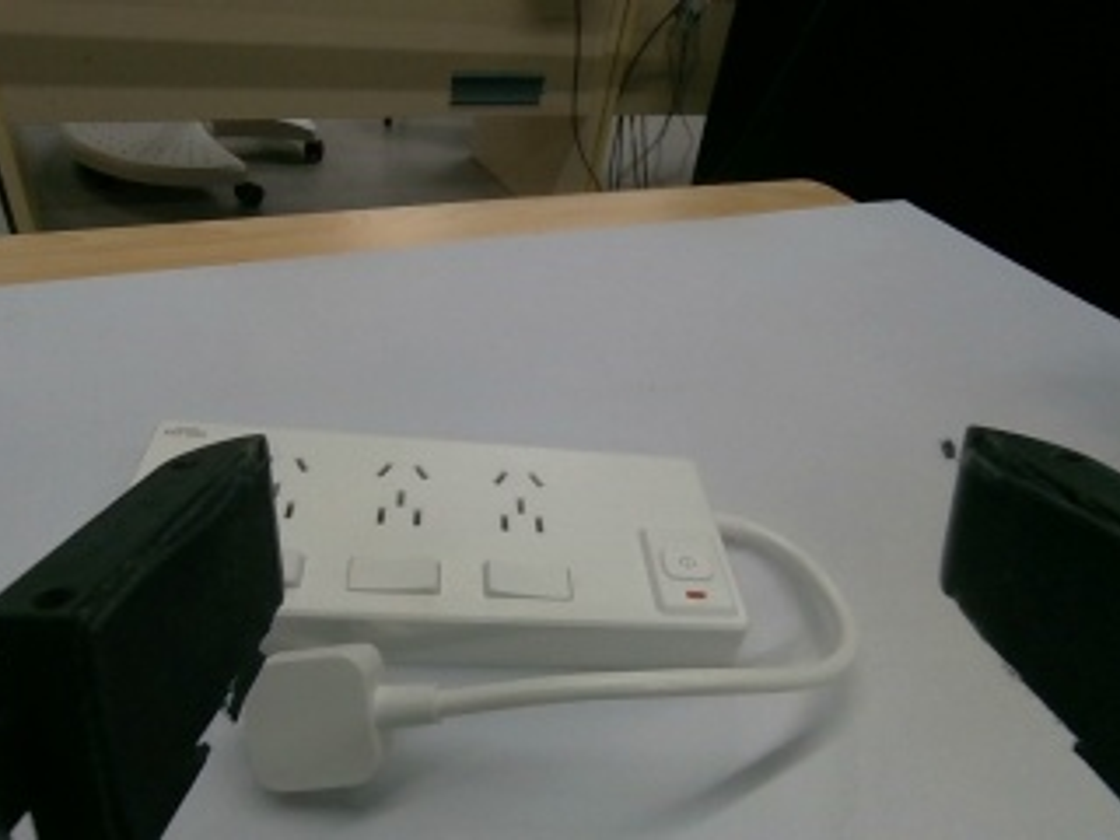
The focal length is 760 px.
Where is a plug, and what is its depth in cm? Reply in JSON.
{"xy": [323, 712], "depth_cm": 20.3}
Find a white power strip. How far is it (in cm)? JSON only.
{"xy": [477, 554], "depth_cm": 26.1}
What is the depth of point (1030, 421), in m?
0.436
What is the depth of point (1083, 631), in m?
0.073
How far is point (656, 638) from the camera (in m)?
0.255
